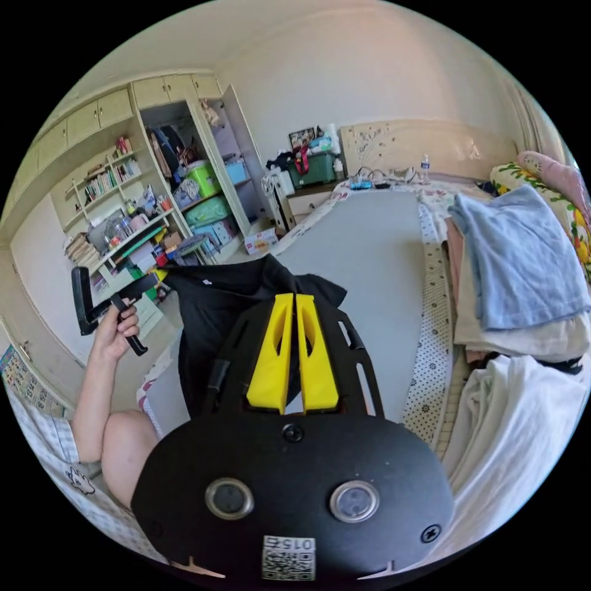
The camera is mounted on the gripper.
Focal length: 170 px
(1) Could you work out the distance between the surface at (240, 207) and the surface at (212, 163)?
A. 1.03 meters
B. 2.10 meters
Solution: A
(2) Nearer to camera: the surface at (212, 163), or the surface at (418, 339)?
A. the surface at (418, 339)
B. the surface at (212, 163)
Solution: A
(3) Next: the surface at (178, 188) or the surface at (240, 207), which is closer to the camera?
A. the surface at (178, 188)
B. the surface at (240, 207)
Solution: A
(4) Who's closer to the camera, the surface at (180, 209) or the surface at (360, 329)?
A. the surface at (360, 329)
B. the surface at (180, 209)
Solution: A
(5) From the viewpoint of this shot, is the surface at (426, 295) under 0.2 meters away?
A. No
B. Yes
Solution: A
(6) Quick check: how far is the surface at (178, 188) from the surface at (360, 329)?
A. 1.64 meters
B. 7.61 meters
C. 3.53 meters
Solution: C
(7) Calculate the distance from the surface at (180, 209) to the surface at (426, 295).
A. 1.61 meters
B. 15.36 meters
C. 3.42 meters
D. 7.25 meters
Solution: C
